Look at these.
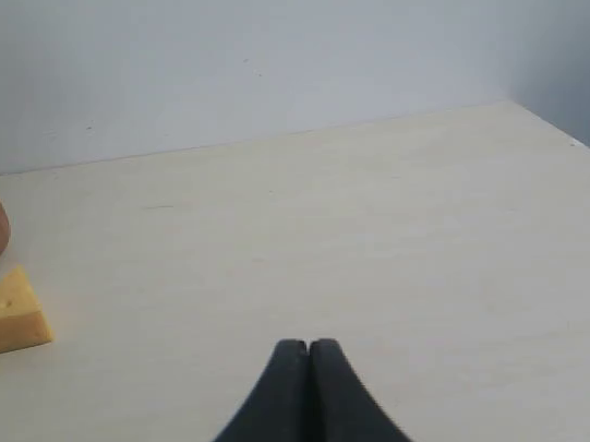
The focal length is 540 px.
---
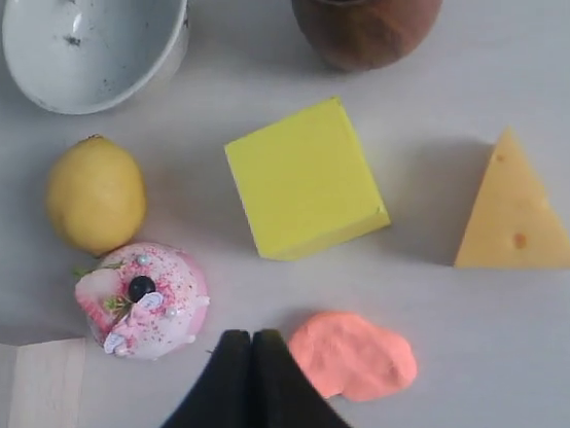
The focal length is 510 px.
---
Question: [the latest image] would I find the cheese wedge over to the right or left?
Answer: right

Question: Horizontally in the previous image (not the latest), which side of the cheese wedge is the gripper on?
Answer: right

